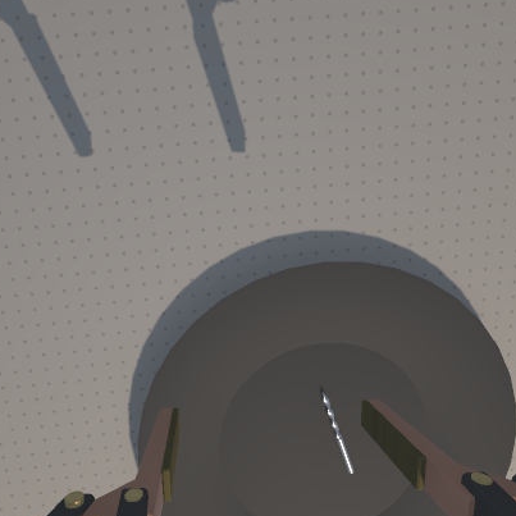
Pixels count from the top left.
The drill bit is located thirteen centimetres from the end effector's fingertips.
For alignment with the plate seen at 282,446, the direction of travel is right.
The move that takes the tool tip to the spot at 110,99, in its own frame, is eight centimetres to the left, fifteen centimetres up and ten centimetres forward.
